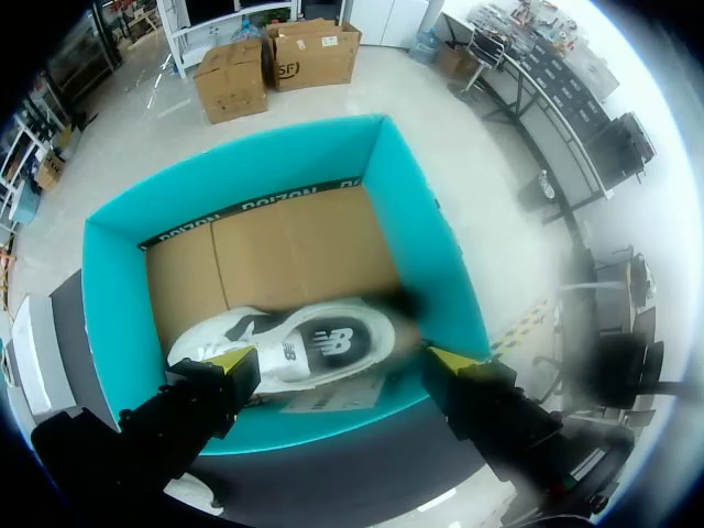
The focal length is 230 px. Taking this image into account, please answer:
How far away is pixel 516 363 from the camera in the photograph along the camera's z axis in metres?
1.18

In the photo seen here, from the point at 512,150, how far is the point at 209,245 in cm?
245.5

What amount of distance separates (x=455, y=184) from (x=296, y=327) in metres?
1.51

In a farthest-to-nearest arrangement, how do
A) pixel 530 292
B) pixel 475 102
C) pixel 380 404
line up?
pixel 475 102 → pixel 530 292 → pixel 380 404

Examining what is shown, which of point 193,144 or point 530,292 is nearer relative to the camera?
point 193,144

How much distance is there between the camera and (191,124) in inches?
47.19

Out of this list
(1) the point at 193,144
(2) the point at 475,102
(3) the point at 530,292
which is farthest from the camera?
(2) the point at 475,102

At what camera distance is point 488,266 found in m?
1.28

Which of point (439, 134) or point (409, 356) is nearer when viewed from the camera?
point (409, 356)

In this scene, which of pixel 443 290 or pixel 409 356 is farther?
pixel 409 356

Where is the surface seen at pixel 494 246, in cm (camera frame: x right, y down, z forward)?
(99.5, -13.2, 131.5)

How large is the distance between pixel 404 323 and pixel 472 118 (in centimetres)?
220.1

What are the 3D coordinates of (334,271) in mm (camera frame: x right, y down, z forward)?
(-15, 6, 335)

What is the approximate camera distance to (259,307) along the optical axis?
1.021ft

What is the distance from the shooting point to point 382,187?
0.30 meters

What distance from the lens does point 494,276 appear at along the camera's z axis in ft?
4.17

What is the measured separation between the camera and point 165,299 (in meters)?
0.29

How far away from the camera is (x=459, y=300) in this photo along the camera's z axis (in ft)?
0.69

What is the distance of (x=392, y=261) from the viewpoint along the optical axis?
34.7 centimetres

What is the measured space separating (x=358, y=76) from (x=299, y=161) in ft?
6.37

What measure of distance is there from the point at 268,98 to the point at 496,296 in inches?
82.73

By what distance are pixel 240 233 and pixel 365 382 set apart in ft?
0.89

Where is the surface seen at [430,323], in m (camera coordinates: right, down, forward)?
(0.113, 0.076, 0.287)
